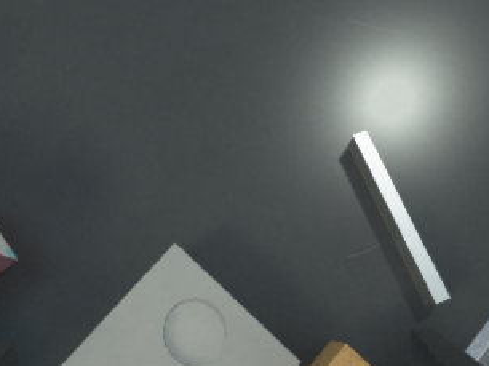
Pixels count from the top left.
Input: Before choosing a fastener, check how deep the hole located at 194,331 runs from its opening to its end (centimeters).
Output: 0.3
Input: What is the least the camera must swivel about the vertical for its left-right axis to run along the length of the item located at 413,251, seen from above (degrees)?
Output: 69
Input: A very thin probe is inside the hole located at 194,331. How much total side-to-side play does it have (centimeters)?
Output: 3.4
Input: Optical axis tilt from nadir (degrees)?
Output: 15
